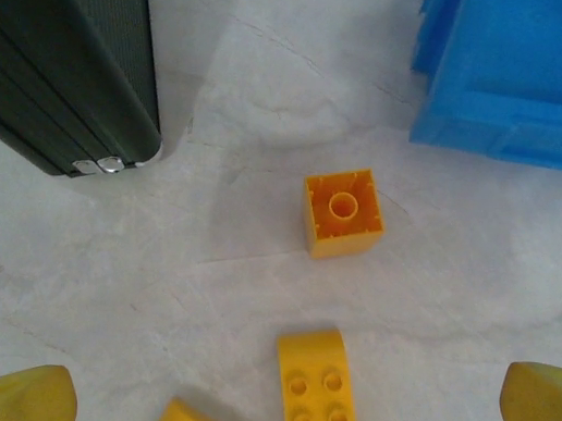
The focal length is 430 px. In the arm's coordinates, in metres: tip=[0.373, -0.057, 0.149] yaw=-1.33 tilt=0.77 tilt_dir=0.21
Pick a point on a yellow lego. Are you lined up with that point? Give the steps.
Yellow lego: pixel (317, 396)
Where the gripper would land if lowered vertically: (277, 377)
Offset right in the picture ≈ 0.018 m
Offset up in the picture ≈ -0.009 m
Picture right, in the arm's axes = (cos(yaw), sin(yaw)) = (cos(-1.33), sin(-1.33)) = (0.238, -0.971)
Picture up, in the arm's axes = (-sin(yaw), cos(yaw)) = (0.971, 0.238)
Move = offset right * picture right + offset up * picture up = 0.018 * (0.238, -0.971) + (-0.009) * (0.971, 0.238) = (-0.004, -0.020) m
Goal = tip + move = (0.373, -0.057) + (-0.004, -0.020) = (0.369, -0.077) m
Length of the move = sqrt((-0.004)^2 + (-0.020)^2) = 0.02040 m
Lined up (within 0.02 m)? 0.02040 >= 0.02, so no
